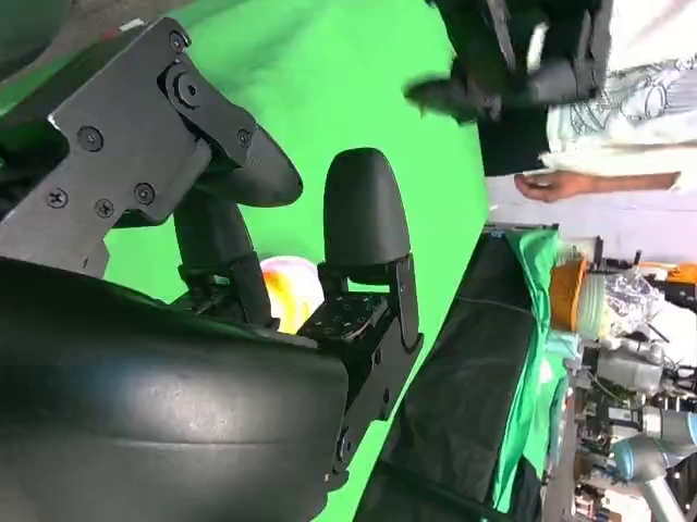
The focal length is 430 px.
How far into the scene is the person @ (x=610, y=109), counting from the camera in mm?
791mm.
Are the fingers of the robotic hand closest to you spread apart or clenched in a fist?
Spread apart.
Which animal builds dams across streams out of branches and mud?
Beavers build dams out of branches and mud.
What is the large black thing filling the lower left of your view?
It is part of a black robotic hand.
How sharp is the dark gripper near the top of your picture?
Blurry.
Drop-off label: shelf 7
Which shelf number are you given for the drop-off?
The drop-off is shelf 7.
